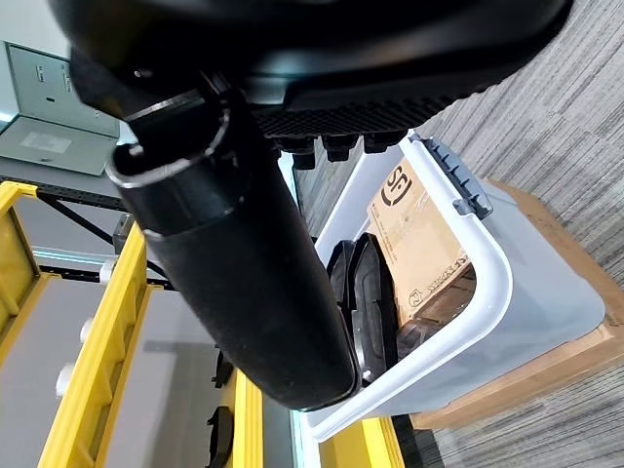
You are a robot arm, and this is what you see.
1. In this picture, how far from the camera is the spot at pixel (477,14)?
5cm.
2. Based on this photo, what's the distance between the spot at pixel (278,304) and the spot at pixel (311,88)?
5cm.
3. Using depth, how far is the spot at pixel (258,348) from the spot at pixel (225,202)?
4cm.
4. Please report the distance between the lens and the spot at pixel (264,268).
7cm.
